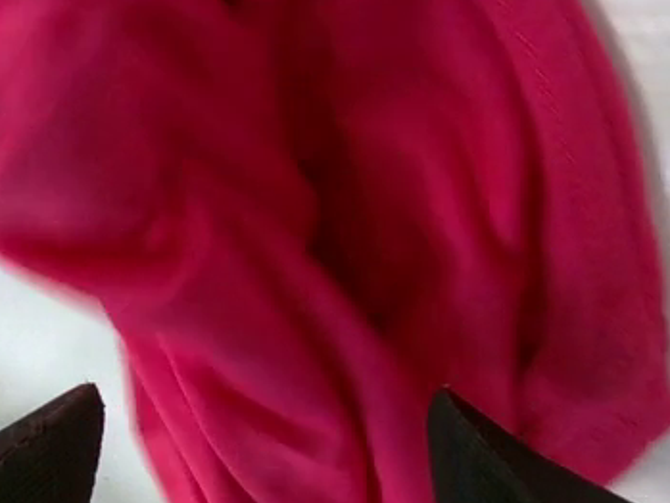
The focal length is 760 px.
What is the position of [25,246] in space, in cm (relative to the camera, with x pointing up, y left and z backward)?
(0.1, 6.2, -14.8)

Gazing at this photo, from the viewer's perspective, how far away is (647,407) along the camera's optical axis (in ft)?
0.51

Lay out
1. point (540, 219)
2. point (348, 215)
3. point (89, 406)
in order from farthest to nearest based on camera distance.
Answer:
point (348, 215), point (540, 219), point (89, 406)

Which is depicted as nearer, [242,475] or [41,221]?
[41,221]

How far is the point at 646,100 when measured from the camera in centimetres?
13.5

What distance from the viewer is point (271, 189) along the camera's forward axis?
0.544ft

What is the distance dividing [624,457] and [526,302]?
4.0 centimetres

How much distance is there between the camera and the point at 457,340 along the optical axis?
0.560 feet

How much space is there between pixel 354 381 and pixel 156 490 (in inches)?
8.27

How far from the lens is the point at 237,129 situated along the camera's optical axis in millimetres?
161

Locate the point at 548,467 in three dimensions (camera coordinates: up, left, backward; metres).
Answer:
(-0.029, -0.029, -0.102)

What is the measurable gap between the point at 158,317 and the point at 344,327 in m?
0.04

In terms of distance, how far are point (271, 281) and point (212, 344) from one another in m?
0.02

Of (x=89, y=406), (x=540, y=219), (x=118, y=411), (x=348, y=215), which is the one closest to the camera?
(x=89, y=406)

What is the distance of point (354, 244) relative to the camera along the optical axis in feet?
0.61

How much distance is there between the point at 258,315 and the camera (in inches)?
6.14

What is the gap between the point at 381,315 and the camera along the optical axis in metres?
0.19

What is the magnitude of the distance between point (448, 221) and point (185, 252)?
0.184 feet

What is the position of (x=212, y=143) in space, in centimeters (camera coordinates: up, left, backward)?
(2.2, 2.5, -15.6)

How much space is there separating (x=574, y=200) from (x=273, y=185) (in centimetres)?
6.2

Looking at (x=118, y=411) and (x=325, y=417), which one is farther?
(x=118, y=411)

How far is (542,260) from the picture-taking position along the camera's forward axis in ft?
0.52
